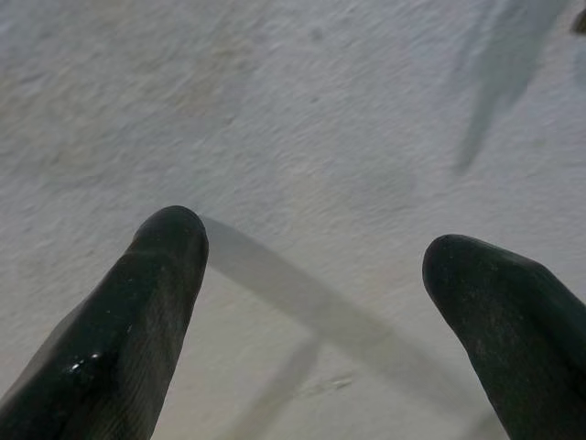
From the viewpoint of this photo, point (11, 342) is 0.127 m away.
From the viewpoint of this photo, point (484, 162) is 0.127 m away.
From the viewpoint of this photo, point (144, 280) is 0.067 m away.
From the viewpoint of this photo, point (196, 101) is 0.089 m away.
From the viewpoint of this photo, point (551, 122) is 0.122 m away.
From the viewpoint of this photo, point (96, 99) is 0.083 m away.
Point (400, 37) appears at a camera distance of 0.094 m.
